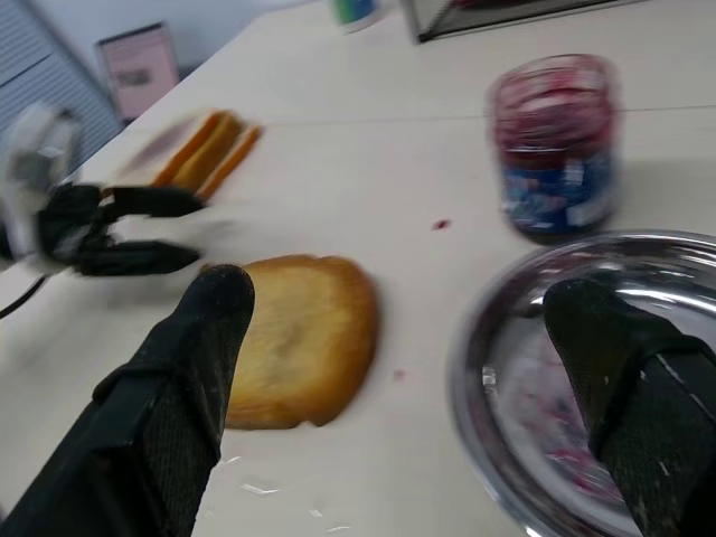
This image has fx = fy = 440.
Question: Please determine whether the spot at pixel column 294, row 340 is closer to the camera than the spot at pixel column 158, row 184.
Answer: Yes

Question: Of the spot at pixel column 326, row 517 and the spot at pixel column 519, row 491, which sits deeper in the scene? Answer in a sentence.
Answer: The spot at pixel column 326, row 517 is further away.

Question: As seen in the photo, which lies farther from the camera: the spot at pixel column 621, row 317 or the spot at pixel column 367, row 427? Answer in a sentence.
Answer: The more distant is the spot at pixel column 367, row 427.

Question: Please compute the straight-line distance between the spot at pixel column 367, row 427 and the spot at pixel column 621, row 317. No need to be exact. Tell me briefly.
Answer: Best guess: 15 centimetres.

